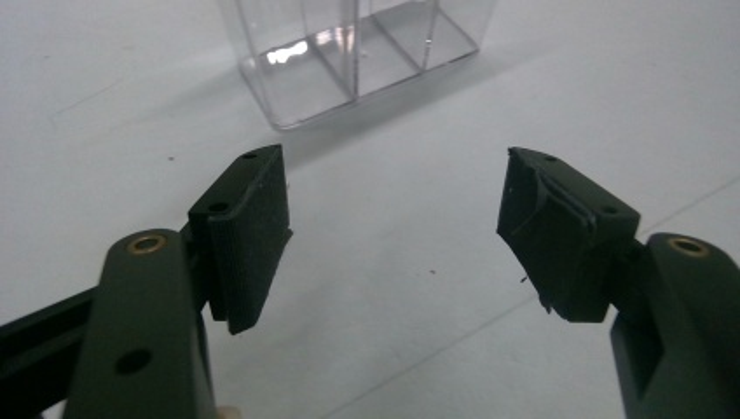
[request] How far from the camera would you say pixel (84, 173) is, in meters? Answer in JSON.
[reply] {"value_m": 0.165}
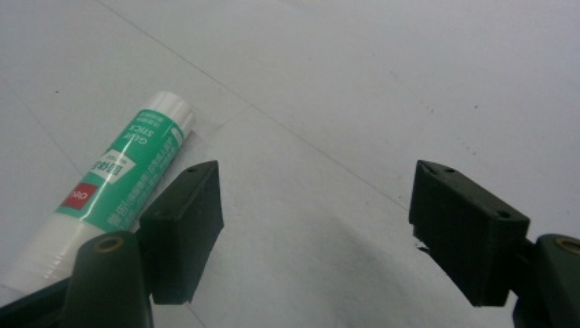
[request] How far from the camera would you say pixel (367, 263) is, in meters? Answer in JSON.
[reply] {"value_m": 0.126}
